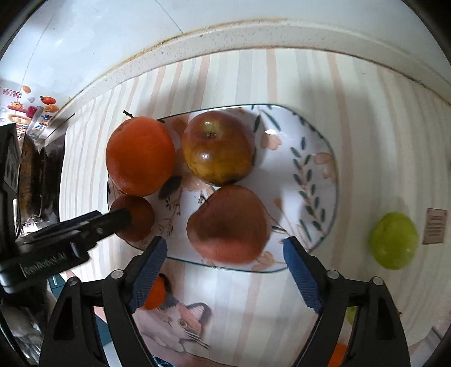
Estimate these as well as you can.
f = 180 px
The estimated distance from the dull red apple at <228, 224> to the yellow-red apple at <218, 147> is 5.5cm.
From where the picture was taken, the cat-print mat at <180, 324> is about 20.0cm away.
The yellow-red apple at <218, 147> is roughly 5.8cm across.
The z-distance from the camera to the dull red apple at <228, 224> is 12.1cm.
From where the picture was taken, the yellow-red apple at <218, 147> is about 12.4cm away.
